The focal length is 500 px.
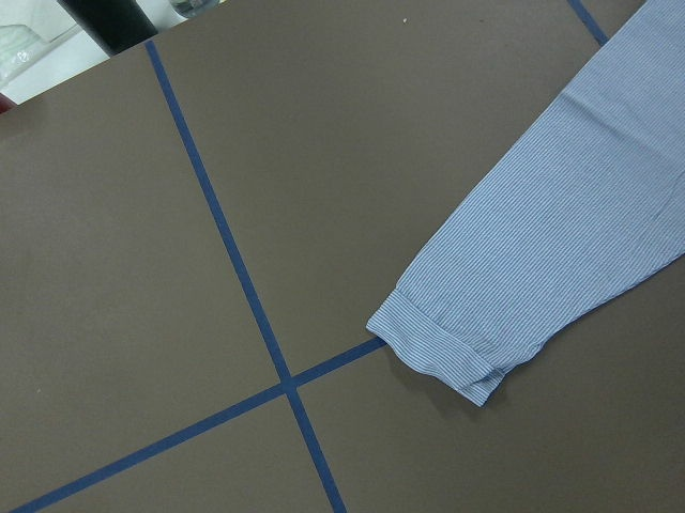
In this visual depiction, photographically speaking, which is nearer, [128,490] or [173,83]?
[128,490]

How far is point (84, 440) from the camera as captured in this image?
446 mm

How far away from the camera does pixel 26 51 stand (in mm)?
642

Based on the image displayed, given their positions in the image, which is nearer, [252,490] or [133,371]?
[252,490]

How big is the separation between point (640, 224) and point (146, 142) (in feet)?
1.549

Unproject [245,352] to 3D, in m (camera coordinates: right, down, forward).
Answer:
(-0.087, 0.083, 0.446)

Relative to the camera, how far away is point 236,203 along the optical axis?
0.480m

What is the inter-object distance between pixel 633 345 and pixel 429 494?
0.673 feet

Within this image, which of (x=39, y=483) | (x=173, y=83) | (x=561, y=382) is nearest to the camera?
(x=561, y=382)

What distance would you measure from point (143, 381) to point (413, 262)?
0.874ft

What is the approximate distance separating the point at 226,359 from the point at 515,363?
24.9 centimetres

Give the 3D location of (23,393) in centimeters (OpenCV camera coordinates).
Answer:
(-29.9, 12.6, 46.3)

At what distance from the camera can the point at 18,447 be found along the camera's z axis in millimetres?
452

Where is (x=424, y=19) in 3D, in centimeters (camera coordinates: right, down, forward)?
(8.2, -24.1, 49.9)

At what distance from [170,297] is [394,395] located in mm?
224

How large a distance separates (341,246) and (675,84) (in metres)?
0.338

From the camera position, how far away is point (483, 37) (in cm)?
48.6

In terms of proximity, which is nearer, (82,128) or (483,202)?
(483,202)

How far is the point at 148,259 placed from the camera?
47.9cm

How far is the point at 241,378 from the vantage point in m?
0.441

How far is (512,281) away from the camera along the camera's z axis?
428 millimetres

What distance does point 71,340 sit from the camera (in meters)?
0.469

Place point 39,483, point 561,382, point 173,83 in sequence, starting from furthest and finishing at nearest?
point 173,83
point 39,483
point 561,382
